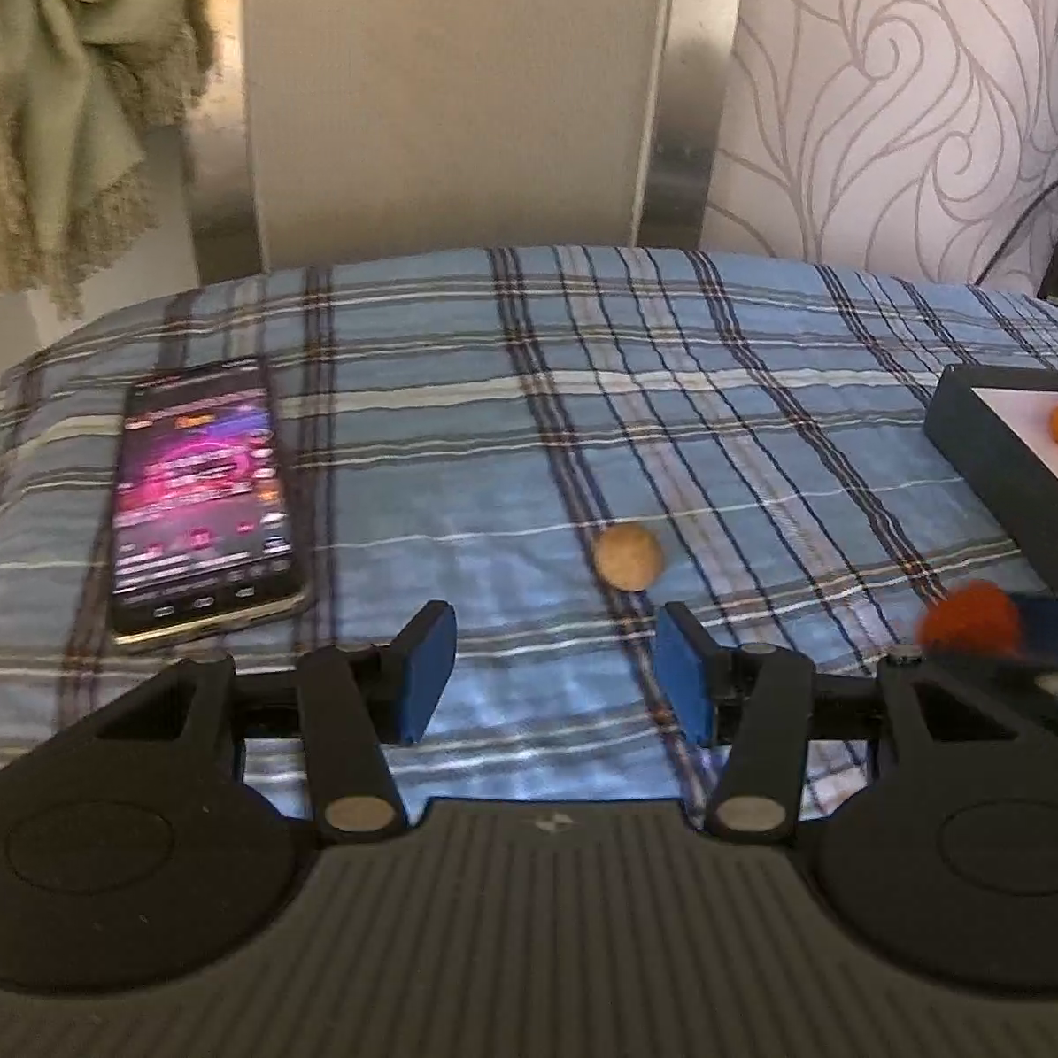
how wide is the tan round fruit at pixel column 628, row 556, more than 1 centimetre? Answer: Yes.
Is the red fruit at pixel column 973, row 613 nearer to the camera than the phone, or the other way round? Answer: The red fruit.
From where this photo was taken, how far away is the tan round fruit at pixel column 628, row 556, in centimeters? No need to be exact. Say it as you would aloud. Answer: Twenty-two centimetres.
